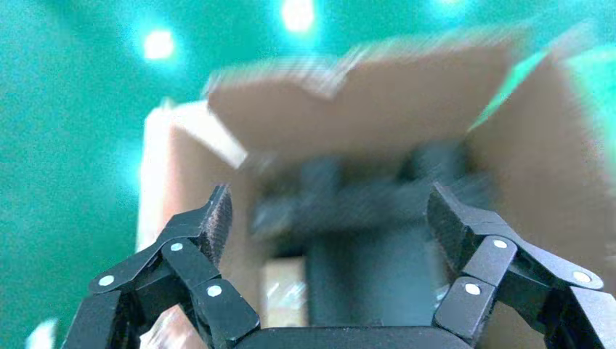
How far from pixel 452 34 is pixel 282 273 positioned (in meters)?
0.355

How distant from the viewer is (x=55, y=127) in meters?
0.457

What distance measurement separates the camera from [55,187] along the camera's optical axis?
1.441ft

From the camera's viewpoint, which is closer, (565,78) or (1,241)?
(565,78)

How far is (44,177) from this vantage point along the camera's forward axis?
44.5cm

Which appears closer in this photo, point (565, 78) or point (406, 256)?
point (565, 78)

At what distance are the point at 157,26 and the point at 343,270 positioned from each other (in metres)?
0.430

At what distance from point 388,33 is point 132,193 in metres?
0.394

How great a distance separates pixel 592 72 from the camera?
35.6 centimetres

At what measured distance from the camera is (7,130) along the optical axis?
0.469 meters

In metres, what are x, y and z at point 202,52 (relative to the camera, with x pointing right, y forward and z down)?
(-0.149, 0.440, -0.176)

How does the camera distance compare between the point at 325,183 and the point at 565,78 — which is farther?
the point at 325,183

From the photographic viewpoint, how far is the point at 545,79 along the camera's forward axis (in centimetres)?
23.8

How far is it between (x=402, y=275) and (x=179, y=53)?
0.416m

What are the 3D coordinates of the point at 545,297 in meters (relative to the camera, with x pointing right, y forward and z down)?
(0.074, 0.097, 0.037)

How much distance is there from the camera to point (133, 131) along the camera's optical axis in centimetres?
43.5

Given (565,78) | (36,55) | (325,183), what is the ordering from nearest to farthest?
(565,78) < (325,183) < (36,55)

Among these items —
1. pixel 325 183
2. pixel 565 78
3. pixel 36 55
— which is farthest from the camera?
pixel 36 55

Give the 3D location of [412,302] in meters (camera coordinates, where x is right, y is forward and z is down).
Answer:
(0.113, 0.341, 0.134)

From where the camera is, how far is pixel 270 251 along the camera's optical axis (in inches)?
14.50

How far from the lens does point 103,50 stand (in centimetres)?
46.7

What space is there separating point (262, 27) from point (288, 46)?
0.159 feet

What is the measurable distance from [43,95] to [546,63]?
2.045 ft
